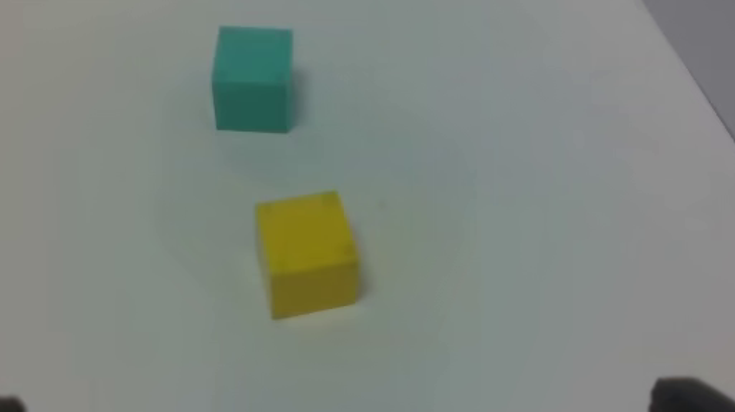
Query: Does the loose yellow cube @ (308, 252) have a width larger than 5.5 cm? Reply YES or NO.
Result: NO.
Query: Camera distance of the loose yellow cube @ (308, 252)? I need it in centimetres.
Result: 39.6 cm.
Query: If I drew a straight line from the loose teal cube @ (252, 79) to the loose yellow cube @ (308, 252), how long would it be? I need it in centimetres.
Result: 12.0 cm.
